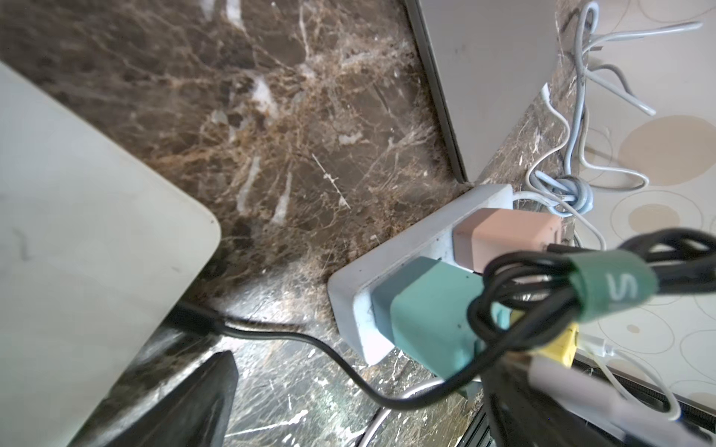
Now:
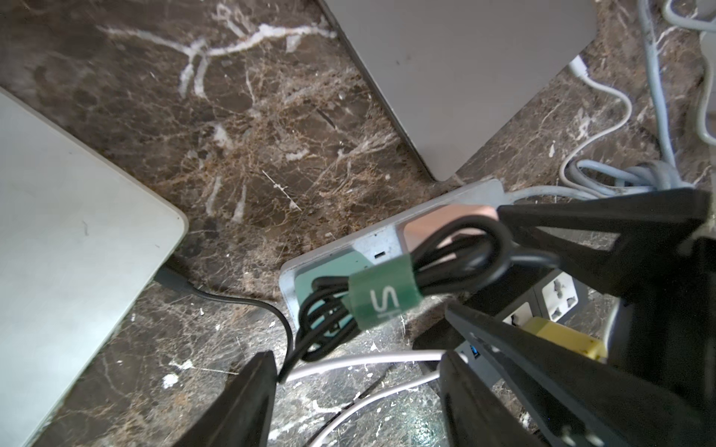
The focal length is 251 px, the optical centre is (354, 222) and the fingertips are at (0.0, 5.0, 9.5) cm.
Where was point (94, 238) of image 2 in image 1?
[48, 263]
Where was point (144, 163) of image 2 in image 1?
[134, 121]
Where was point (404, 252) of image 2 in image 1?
[456, 256]
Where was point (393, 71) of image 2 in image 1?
[452, 59]
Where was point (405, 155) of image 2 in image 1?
[439, 152]
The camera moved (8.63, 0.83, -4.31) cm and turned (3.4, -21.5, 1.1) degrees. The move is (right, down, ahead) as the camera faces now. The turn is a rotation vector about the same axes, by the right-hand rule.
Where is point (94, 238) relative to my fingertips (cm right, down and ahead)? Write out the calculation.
Same point in image 1: (48, 263)
Lens distortion: small
With the camera's turn undone = (48, 263) rotated by (-3.4, 21.5, -1.1) degrees = (213, 269)
Shift in x = 213 - 94 = 119 px
Pixels from centre = 213 - 354 = -141 px
Depth = (focal length × move right - pixels from centre × move ahead) / shift = (251 × 8.63 - (-141) × (-4.31)) / 119 = (2166.13 - 607.71) / 119 = 1558.42 / 119 = 13.1 cm
Right of the camera = (x - centre x) × depth / focal length = (94 - 354) × 13.1 / 251 = -13.6 cm
Down from the camera = (y - centre y) × depth / focal length = (238 - 222) × 13.1 / 251 = 0.8 cm
From the fingertips = (right, down, depth) - fingertips = (-13.6, 0.8, 13.1) - (0.0, 5.0, 9.5) = (-13.6, -4.2, 3.6) cm
Would closing now pinch that exact spot? no
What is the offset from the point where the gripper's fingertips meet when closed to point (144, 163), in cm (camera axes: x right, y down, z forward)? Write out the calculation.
Same point in image 1: (134, 121)
Lens distortion: small
With the camera's turn undone = (134, 121) rotated by (-3.4, 21.5, -1.1) degrees = (265, 159)
Shift in x = 265 - 144 = 121 px
Pixels from centre = 265 - 354 = -89 px
Depth = (focal length × move right - pixels from centre × move ahead) / shift = (251 × 8.63 - (-89) × (-4.31)) / 121 = (2166.13 - 383.59) / 121 = 1782.54 / 121 = 14.7 cm
Right of the camera ≈ -12.3 cm
Down from the camera ≈ -3.3 cm
From the fingertips = (right, down, depth) - fingertips = (-12.3, -3.3, 14.7) - (0.0, 5.0, 9.5) = (-12.3, -8.3, 5.2) cm
Would closing now pinch that exact spot? no
